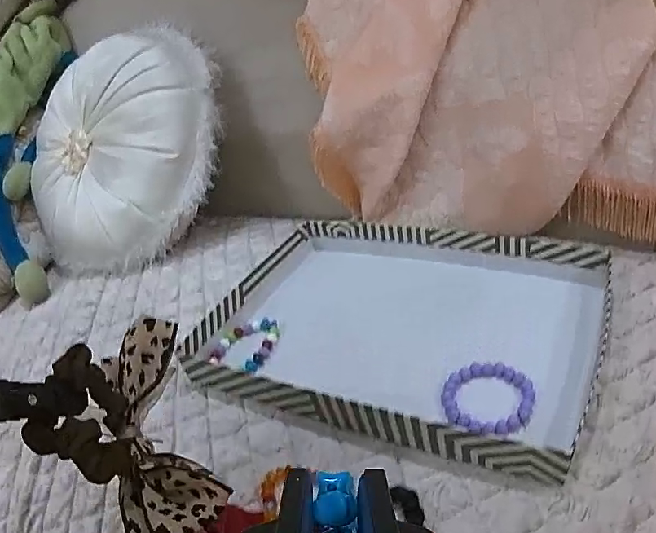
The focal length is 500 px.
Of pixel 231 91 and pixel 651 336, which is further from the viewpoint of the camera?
pixel 231 91

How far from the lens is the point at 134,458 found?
0.233 metres

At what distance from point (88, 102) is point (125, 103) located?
0.087m

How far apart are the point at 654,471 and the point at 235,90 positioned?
2.212ft

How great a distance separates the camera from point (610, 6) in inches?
15.06

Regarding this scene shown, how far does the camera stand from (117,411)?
9.64 inches

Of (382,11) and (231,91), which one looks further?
(231,91)

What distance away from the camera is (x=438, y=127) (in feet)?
1.754

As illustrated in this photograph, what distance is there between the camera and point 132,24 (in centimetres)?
75.2

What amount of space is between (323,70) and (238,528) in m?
0.517

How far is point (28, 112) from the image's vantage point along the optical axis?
83.4 centimetres

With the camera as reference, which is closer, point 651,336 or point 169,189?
point 651,336

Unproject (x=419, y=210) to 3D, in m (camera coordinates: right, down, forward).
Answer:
(0.104, -0.066, 0.574)

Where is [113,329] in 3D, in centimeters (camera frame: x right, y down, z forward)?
(-25.4, 6.8, 55.6)

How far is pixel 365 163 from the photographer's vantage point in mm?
588

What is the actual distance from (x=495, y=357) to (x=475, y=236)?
5.50 inches

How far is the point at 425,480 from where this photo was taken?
29.6cm

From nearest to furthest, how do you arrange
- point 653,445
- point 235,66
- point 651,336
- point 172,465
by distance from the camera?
point 172,465
point 653,445
point 651,336
point 235,66

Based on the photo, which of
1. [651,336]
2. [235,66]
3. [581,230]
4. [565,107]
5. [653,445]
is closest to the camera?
[653,445]

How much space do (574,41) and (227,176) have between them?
0.534 meters

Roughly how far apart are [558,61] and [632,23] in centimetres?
8.8

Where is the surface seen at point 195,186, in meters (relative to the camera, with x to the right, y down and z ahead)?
(-0.171, -0.108, 0.638)

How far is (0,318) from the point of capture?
69.8cm
